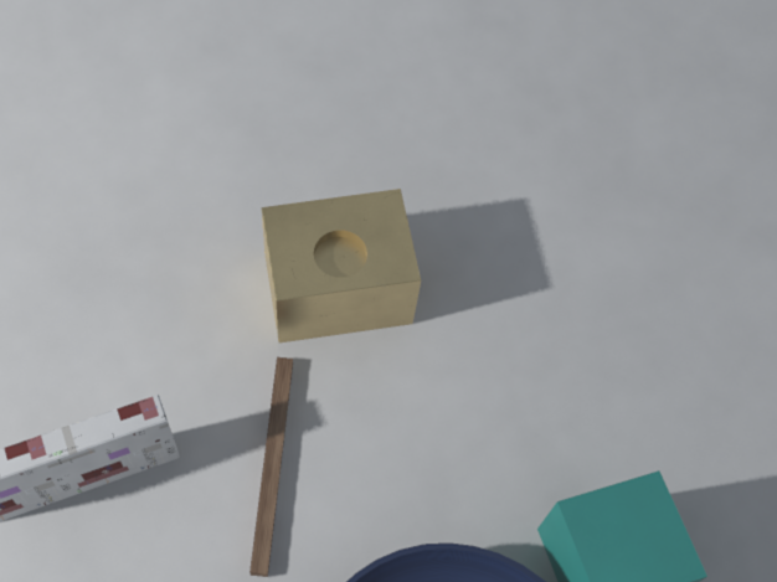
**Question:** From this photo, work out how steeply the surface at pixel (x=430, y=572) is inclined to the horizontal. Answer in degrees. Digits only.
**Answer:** 46

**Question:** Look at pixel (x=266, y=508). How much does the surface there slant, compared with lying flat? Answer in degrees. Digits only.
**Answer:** 0

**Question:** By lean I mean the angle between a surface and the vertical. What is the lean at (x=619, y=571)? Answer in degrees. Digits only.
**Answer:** 90

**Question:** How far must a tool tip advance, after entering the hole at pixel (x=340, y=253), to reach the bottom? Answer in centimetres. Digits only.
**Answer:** 0.8

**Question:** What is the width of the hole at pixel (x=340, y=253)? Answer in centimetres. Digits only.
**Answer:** 2.8

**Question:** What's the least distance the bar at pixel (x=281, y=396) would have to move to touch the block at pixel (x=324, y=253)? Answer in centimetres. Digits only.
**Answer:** 1.1

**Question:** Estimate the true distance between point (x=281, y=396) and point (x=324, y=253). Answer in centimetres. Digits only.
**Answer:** 8.1

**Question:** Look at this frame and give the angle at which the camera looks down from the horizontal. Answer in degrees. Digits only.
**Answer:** 64

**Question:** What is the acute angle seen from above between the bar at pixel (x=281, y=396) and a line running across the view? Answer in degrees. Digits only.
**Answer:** 86

